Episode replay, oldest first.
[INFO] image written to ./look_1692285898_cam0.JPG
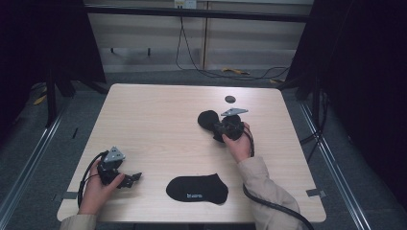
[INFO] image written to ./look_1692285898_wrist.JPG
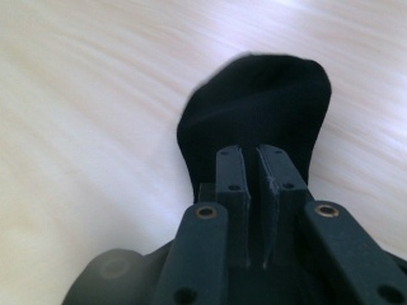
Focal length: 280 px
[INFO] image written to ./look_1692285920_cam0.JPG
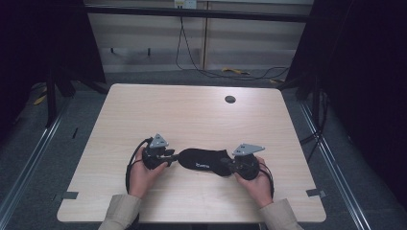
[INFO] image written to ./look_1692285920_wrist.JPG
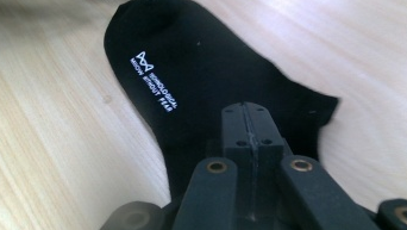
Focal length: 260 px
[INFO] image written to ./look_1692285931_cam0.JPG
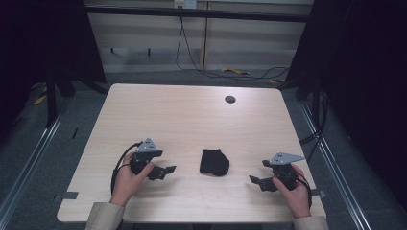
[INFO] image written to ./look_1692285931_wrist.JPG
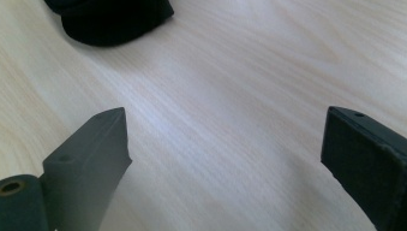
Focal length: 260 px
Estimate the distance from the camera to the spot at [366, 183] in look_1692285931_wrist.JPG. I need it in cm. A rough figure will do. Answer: 7
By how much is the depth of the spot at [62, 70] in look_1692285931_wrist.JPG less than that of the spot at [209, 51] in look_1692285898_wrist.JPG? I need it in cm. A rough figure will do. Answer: 7
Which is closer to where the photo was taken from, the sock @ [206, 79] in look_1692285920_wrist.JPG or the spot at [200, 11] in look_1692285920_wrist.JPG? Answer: sock @ [206, 79] in look_1692285920_wrist.JPG
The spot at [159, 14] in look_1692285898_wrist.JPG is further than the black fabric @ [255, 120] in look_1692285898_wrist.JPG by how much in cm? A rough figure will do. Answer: 12
